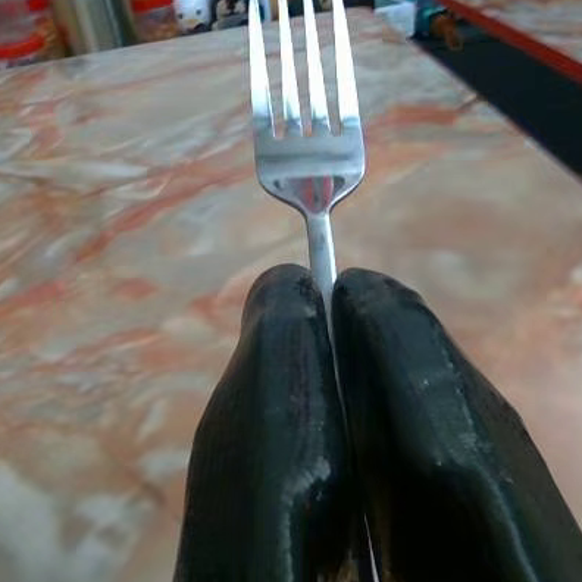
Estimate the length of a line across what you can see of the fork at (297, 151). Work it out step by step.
Actual span ≈ 2.3 cm
Endpoints: (254, 156), (364, 144)
Apparent span = sqrt((364 - 254)^2 + (156 - 144)^2) = 111 px
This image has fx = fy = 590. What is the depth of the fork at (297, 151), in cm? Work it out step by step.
Depth = focal length * actual span / apparent span = 590 * 2.3 / 111 = 12.2 cm
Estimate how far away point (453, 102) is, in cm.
39.9
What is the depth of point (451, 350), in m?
0.071
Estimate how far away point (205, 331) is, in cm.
23.2
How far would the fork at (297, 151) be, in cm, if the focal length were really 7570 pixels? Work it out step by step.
Depth = focal length * actual span / apparent span = 7570 * 2.3 / 111 = 156.9 cm
